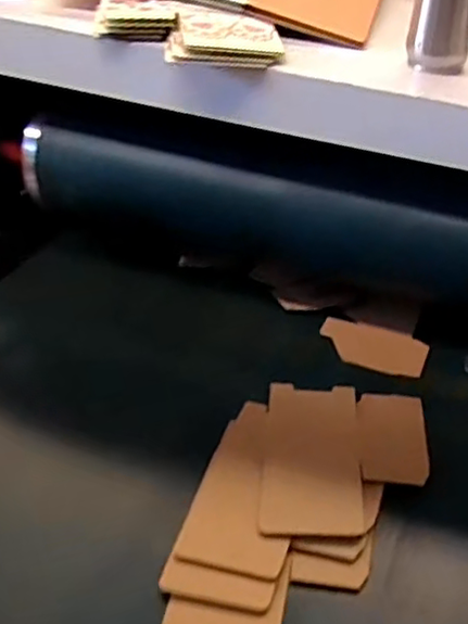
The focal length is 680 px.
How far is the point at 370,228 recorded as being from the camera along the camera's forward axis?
0.974 metres

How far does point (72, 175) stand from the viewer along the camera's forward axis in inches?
42.90

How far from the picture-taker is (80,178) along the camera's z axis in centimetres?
109.2

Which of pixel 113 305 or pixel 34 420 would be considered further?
pixel 113 305

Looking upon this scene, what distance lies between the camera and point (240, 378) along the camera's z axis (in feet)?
3.114

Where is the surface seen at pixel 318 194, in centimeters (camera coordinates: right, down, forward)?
(12.4, -16.3, 99.1)

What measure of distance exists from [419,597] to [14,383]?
0.614 meters

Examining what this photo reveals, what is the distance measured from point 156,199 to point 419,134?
44.8 cm

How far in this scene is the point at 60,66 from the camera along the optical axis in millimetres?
953

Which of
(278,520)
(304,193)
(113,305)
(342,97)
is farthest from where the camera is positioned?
(113,305)

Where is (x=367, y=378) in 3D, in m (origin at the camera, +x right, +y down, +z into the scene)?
(0.188, 0.094, 0.940)

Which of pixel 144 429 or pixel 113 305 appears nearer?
pixel 144 429

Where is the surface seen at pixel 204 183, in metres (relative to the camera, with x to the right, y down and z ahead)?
(-0.038, -0.185, 1.066)

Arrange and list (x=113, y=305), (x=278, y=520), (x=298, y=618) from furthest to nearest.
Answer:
1. (x=113, y=305)
2. (x=278, y=520)
3. (x=298, y=618)

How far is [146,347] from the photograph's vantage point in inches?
40.78

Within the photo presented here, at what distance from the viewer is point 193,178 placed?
106.4cm

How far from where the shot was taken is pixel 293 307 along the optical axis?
105.4 centimetres

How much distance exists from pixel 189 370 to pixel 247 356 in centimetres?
8.3

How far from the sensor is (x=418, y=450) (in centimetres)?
81.1

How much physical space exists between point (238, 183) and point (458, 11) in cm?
37.9

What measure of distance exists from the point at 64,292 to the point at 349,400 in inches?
19.99

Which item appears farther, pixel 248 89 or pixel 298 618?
pixel 248 89

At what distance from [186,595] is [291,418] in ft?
0.905
